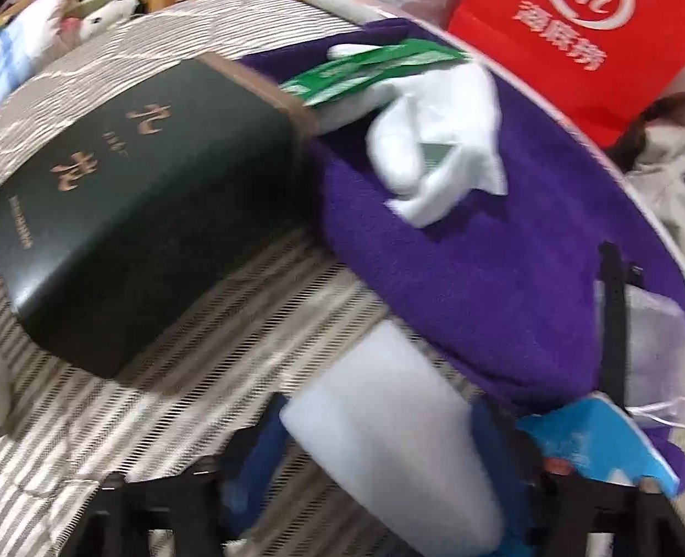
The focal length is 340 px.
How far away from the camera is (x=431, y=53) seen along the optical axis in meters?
0.17

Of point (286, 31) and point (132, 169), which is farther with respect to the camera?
point (286, 31)

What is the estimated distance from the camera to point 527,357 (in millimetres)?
116

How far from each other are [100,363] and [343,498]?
108 millimetres

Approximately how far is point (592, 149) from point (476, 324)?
0.741 ft

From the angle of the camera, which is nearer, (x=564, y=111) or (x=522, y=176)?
(x=522, y=176)

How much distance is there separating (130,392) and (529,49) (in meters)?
0.42

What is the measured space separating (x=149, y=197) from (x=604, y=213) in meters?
0.30

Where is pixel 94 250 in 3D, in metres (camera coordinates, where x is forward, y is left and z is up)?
(0.076, 0.070, 0.010)

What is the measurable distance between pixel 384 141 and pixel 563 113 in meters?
0.26

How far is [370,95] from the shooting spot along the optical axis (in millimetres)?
156

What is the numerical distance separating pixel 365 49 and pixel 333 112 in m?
0.07

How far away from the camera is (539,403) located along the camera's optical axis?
0.391ft

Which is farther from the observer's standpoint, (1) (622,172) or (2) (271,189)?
(1) (622,172)

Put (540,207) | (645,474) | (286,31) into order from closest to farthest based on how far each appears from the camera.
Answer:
(645,474) → (540,207) → (286,31)

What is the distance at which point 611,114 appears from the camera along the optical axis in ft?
0.76

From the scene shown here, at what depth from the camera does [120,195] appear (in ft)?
0.27

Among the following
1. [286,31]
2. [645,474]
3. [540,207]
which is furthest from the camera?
[286,31]

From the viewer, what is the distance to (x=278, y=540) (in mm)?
99

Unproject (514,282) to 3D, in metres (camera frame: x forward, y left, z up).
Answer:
(0.168, -0.094, -0.001)

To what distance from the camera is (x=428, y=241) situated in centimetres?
12.7

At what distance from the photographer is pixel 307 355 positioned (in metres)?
0.14

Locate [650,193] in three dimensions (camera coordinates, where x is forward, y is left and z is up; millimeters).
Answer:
(227, -301, 97)
